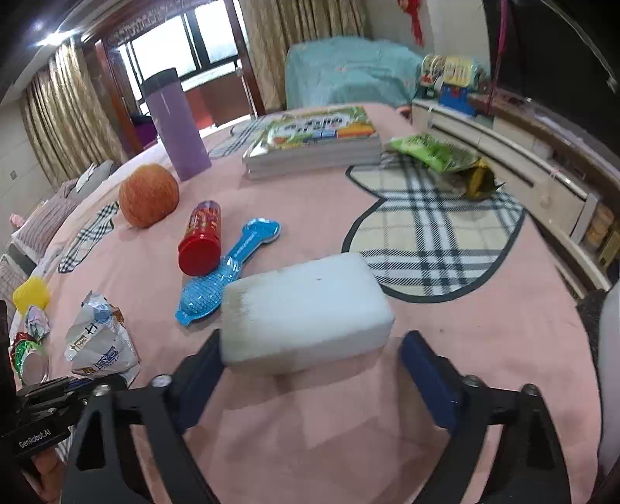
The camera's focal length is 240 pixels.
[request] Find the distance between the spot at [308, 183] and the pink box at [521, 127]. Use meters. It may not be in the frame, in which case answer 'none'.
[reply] none
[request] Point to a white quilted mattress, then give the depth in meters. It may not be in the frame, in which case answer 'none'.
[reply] none
[request] Please report the distance between the lens and the apple. Use meters. It may not be in the frame, in which case answer 'none'.
[reply] 0.238 m
[request] Estimate depth: the purple flask. Use meters. It may not be in the frame, in which case answer 'none'.
[reply] 0.267 m
[request] depth of the spot at [232, 443]
Use meters.
[reply] 0.093 m
[request] Relative to the spot at [191, 411], how far back does the spot at [166, 143] sit in meters?
[reply] 0.221 m
[request] Locate a blue plastic spoon-shaped pack and estimate the distance from the camera (meters). It may not be in the frame, in which case answer 'none'.
[reply] [229, 271], 0.159 m
